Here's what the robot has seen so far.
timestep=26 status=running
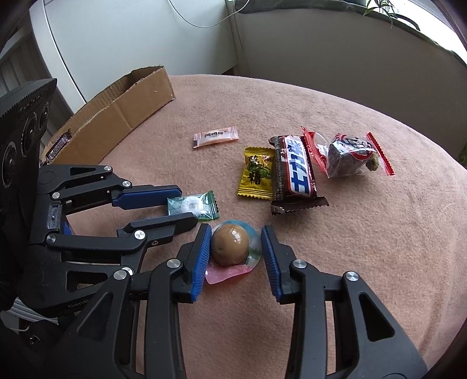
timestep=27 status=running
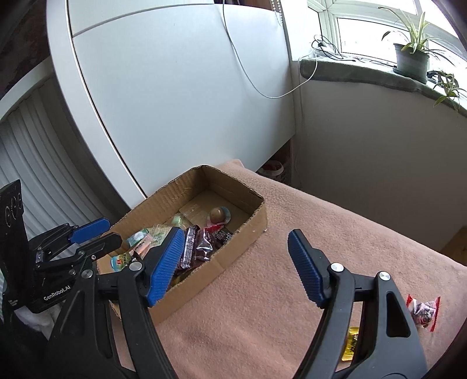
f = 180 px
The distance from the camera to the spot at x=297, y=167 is 83 cm.
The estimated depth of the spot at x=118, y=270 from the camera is 23 cm.
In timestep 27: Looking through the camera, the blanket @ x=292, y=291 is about 19 cm away.
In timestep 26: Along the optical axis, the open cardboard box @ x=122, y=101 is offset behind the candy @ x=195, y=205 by 6 cm.
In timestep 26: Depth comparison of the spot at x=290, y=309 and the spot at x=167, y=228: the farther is the spot at x=167, y=228.
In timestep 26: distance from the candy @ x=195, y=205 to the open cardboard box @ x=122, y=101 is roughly 19 cm
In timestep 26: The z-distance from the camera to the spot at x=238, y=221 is 13 cm.
